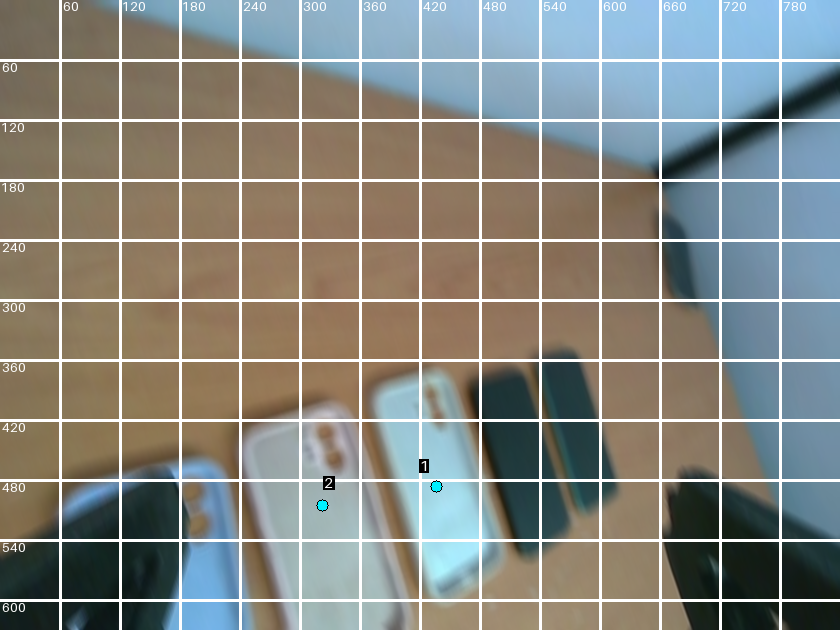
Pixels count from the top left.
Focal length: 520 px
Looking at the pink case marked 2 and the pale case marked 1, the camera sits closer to the pink case.
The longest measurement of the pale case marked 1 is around 15.2 cm.
